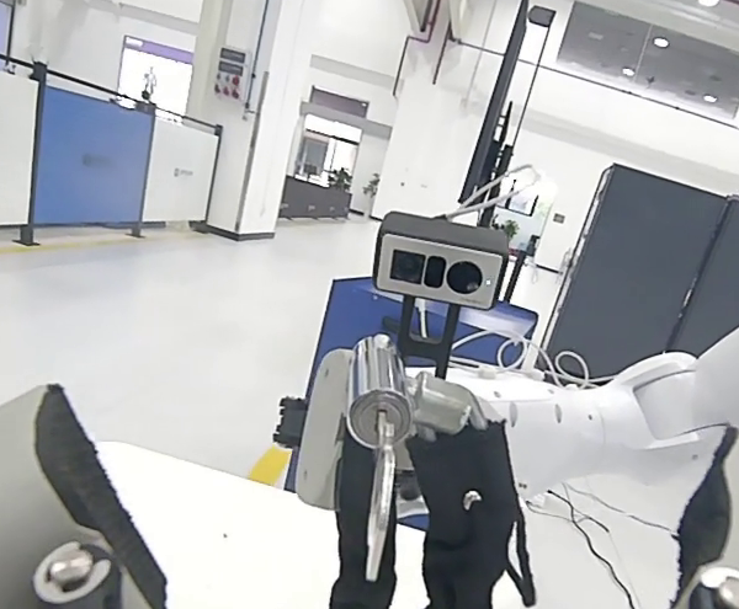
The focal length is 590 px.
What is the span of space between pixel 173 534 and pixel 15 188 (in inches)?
158.55

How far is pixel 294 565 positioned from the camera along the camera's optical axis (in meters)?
0.624

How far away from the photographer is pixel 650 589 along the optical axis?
181.0 centimetres

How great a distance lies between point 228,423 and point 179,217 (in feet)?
11.859

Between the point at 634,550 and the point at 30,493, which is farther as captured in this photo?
the point at 634,550

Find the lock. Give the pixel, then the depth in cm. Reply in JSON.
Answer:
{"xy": [379, 389], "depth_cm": 16.4}

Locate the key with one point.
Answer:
[379, 513]

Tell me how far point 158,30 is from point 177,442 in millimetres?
5347

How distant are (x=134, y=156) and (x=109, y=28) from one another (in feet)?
7.036

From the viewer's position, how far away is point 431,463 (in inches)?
7.60

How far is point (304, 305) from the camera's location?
4.401 meters

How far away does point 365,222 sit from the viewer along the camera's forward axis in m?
7.518

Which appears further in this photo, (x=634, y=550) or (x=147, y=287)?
(x=147, y=287)

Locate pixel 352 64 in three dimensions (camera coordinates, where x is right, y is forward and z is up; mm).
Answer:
(-180, 7391, 2775)

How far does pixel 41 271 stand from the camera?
12.072 feet

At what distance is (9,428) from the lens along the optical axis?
0.089 m

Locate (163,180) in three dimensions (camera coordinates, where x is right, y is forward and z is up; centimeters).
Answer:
(-172.6, 528.2, 102.6)

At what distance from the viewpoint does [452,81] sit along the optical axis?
24.075 ft

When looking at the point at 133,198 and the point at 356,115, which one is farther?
the point at 356,115
